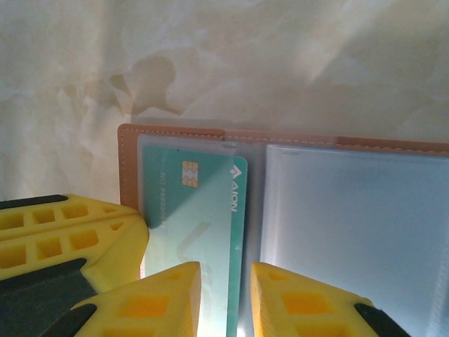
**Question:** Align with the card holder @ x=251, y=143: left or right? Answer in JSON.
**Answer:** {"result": "right"}

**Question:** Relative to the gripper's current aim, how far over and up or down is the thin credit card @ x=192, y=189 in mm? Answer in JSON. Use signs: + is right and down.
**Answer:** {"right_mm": -14, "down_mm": -14}

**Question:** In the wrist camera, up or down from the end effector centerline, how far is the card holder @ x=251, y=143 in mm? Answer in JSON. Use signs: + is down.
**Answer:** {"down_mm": -33}

